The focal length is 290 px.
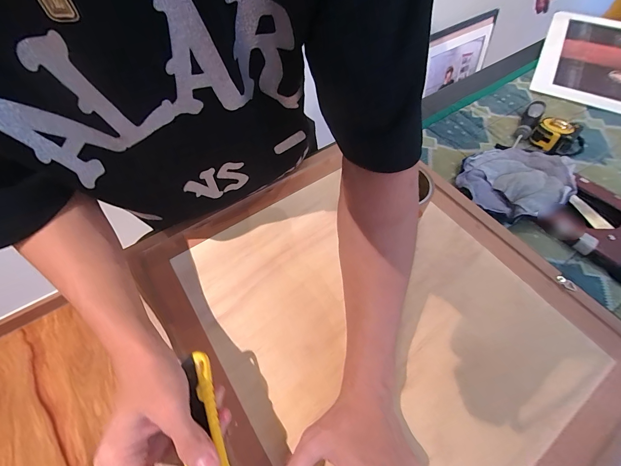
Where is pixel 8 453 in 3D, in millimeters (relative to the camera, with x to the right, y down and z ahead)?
(-934, 683, 912)

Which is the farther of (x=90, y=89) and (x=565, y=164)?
(x=565, y=164)

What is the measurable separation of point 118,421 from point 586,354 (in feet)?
1.505

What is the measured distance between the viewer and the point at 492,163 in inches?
19.16

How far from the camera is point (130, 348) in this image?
242 mm

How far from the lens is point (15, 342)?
1077 mm

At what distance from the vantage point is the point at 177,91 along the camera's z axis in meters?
0.216

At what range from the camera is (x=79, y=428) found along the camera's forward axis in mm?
943

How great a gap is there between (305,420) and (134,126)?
1.012 feet

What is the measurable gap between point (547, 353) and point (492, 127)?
0.409 metres

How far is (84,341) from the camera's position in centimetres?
108.2

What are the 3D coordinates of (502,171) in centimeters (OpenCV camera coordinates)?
(31.4, -10.0, 48.2)

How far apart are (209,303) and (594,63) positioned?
3.076 ft

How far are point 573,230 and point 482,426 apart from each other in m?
0.299

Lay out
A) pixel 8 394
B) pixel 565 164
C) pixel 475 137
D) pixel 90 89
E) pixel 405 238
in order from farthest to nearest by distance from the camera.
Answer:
pixel 8 394
pixel 475 137
pixel 565 164
pixel 405 238
pixel 90 89

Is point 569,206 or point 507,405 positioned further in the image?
point 569,206

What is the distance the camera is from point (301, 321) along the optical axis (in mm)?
354

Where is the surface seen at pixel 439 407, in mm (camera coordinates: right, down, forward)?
(134, 181, 307)

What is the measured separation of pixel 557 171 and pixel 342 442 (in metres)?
0.478

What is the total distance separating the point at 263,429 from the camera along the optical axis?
297 mm

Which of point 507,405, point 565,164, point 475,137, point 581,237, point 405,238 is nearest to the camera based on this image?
point 405,238

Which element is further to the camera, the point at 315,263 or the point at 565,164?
the point at 565,164

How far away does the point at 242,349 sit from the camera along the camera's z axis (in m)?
0.337
